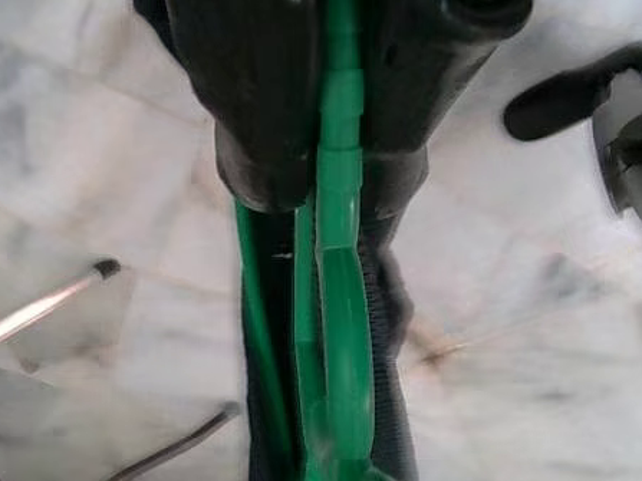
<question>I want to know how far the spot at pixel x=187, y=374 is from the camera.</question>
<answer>0.976 meters</answer>
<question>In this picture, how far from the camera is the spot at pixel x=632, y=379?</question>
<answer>0.913 meters</answer>
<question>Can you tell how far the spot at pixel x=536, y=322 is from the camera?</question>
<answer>0.877 meters</answer>
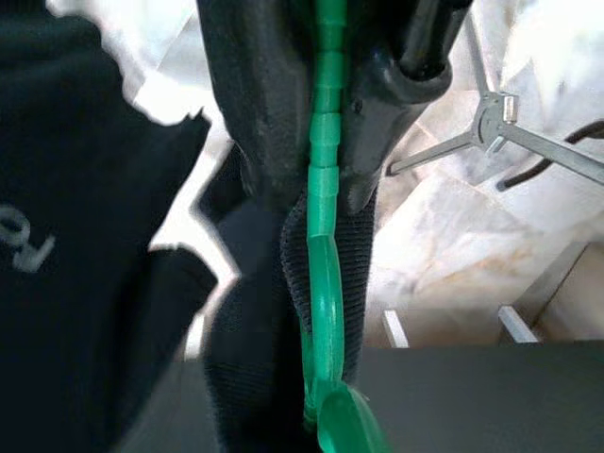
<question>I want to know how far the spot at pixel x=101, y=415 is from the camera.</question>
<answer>0.229 meters</answer>
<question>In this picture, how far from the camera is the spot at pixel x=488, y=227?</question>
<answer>0.985 meters</answer>
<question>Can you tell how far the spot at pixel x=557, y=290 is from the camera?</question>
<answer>1.127 meters</answer>
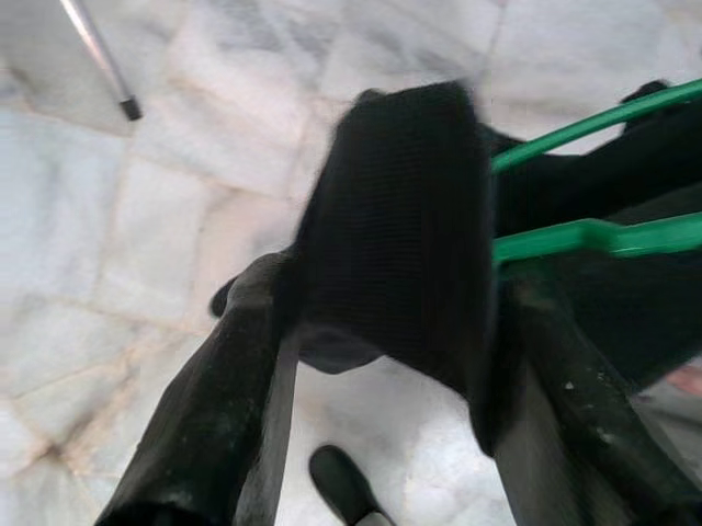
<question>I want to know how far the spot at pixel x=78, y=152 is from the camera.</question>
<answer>0.700 meters</answer>
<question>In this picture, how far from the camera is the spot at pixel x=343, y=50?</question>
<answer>0.787 meters</answer>
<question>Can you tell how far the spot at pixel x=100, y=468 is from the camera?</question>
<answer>0.634 meters</answer>
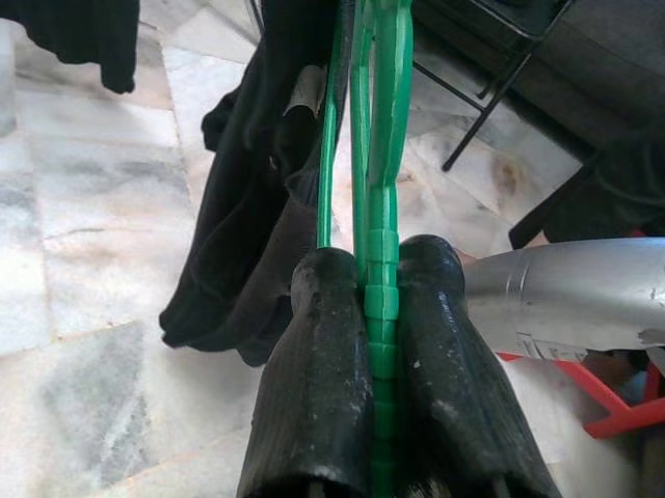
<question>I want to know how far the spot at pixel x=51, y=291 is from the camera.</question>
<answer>0.711 meters</answer>
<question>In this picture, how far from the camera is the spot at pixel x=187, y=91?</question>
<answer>1.000 meters</answer>
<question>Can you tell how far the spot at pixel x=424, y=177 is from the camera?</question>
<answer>1.148 meters</answer>
